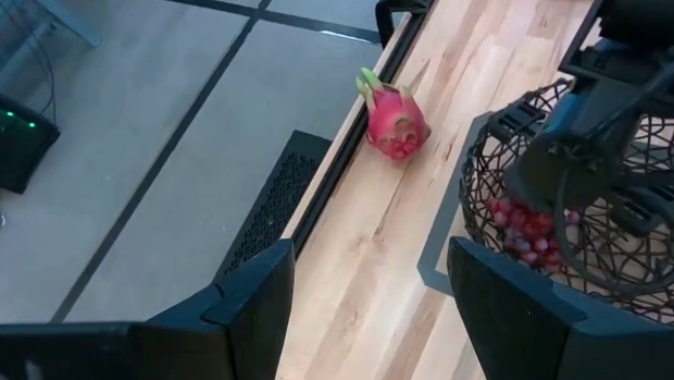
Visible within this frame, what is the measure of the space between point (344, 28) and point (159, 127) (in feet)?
3.994

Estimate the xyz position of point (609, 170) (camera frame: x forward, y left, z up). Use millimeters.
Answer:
(252, -197, 14)

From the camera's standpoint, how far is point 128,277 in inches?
67.87

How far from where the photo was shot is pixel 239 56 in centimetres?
211.9

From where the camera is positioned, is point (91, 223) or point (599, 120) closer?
point (599, 120)

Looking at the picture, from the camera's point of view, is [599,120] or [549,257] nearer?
[599,120]

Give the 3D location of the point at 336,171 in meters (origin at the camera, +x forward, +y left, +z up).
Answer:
(0.603, 0.001, 0.031)

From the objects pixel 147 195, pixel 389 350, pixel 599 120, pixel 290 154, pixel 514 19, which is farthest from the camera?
pixel 147 195

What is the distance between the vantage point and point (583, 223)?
46.6cm

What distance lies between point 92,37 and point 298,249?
294.4 cm

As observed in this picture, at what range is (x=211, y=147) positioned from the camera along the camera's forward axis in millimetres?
1896

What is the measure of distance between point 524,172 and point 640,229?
0.414 ft

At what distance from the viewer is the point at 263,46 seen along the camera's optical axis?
6.862 ft

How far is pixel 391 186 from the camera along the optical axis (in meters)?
0.573

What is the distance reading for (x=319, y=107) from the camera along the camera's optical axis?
5.872ft

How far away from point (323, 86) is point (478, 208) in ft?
4.885

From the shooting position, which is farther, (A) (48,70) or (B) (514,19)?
(A) (48,70)

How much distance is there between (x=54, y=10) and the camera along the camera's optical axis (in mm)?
2365

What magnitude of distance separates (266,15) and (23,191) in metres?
1.913

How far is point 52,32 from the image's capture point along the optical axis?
258.4cm

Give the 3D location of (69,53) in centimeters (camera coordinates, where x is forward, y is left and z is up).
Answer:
(266.0, 203.5, 103.1)

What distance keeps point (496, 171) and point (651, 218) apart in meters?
0.208

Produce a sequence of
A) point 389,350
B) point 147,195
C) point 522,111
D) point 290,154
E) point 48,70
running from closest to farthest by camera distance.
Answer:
point 522,111
point 389,350
point 290,154
point 147,195
point 48,70
